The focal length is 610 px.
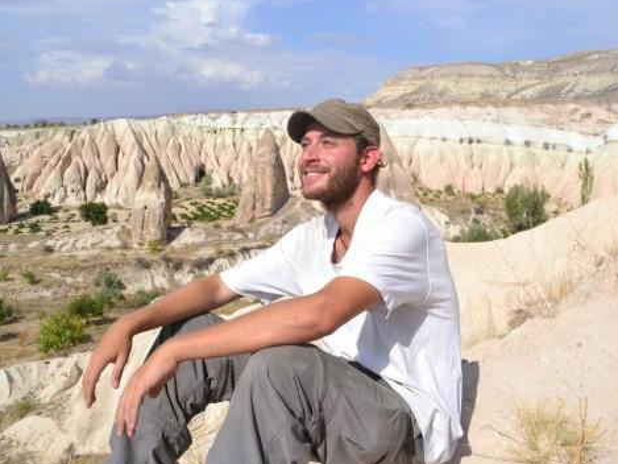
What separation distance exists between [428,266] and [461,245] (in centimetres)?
785

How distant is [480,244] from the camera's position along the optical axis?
9262mm

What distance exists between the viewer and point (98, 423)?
8.23 metres

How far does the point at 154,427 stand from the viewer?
2.09m

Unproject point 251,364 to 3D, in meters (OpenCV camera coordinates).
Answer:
(-0.18, 0.41, 1.86)

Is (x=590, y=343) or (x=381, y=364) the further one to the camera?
(x=590, y=343)

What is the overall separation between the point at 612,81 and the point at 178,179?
49.1 metres

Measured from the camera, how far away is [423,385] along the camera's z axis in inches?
85.5

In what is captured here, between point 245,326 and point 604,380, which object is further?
point 604,380

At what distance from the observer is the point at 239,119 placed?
61.9 m

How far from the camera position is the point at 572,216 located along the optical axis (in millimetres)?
7737

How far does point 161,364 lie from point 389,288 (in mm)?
755

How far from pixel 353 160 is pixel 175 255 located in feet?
70.4

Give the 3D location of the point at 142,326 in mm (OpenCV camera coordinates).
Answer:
(-680, 386, 2483)

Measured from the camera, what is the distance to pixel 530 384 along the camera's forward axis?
2.84 meters

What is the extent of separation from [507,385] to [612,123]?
51349mm

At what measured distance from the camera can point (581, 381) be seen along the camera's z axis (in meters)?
2.74

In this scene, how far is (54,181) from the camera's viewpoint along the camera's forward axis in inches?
1608

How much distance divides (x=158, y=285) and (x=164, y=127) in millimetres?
31764

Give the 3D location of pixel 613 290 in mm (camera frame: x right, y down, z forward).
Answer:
(1951, 376, 3889)

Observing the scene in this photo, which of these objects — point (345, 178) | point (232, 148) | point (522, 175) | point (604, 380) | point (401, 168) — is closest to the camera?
point (345, 178)

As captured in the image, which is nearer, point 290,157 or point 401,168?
point 401,168

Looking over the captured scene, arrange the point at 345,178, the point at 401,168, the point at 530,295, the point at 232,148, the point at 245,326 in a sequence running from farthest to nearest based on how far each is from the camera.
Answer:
the point at 232,148, the point at 401,168, the point at 530,295, the point at 345,178, the point at 245,326
